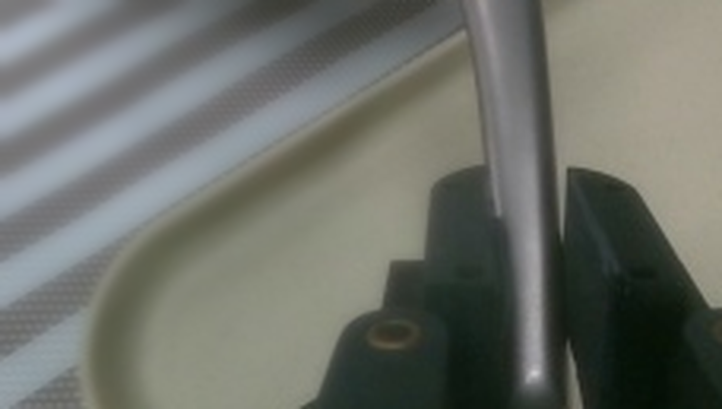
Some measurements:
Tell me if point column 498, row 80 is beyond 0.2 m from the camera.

Nope.

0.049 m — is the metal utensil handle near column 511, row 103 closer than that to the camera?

Nope.

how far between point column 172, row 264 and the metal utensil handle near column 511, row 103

~0.109 m

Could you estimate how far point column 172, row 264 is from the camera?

That's 0.177 m.

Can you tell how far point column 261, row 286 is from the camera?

Estimated at 0.176 m.

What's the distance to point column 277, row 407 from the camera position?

It's roughly 0.165 m from the lens.

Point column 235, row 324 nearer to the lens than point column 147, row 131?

Yep.

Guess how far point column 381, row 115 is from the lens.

Approximately 0.185 m.

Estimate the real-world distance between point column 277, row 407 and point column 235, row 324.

Straight line: 0.022 m.

